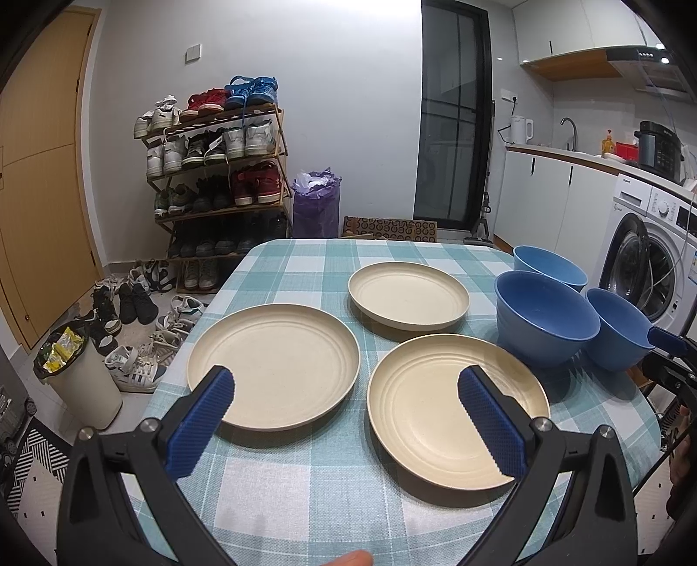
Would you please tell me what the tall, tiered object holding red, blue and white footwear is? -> It is a shoe rack.
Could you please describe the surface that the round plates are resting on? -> The plates are on a table covered with a blue and white checked tablecloth.
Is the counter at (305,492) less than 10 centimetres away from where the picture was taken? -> No.
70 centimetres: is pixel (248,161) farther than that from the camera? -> Yes.
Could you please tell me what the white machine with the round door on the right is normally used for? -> Washing clothes.
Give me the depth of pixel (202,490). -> 15.3 centimetres.
